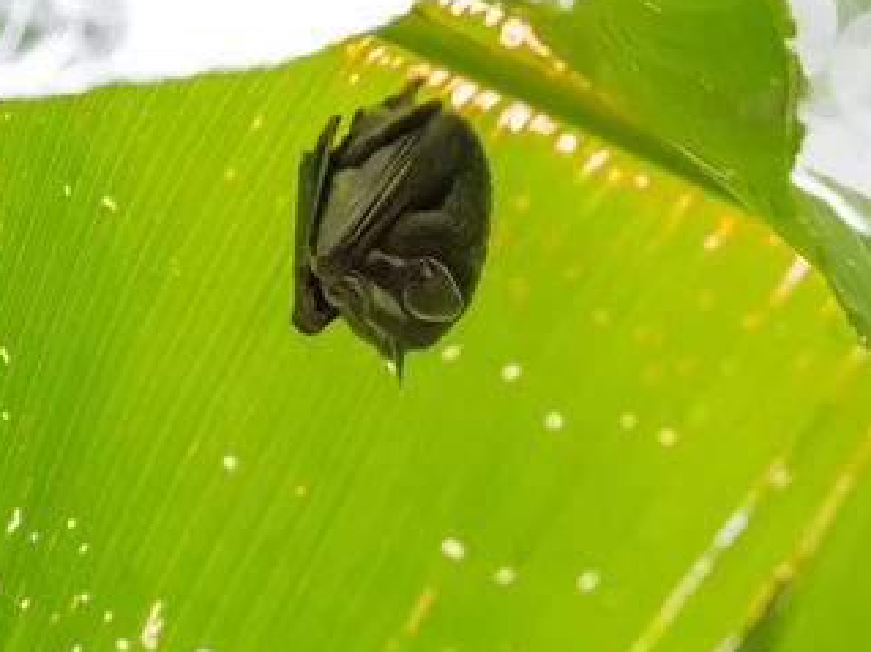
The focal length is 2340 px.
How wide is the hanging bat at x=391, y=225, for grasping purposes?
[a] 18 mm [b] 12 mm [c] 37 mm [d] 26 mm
c

